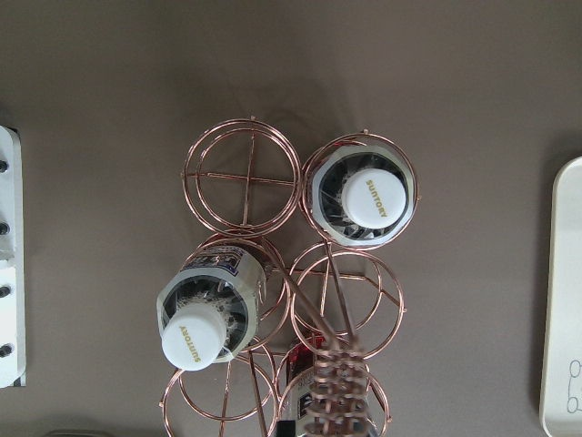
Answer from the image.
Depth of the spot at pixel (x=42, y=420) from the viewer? 43.9cm
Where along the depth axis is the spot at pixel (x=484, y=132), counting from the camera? 42.7cm
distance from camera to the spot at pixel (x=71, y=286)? 42.7cm
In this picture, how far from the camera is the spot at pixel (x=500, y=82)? 42.3cm
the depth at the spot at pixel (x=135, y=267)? 42.8cm
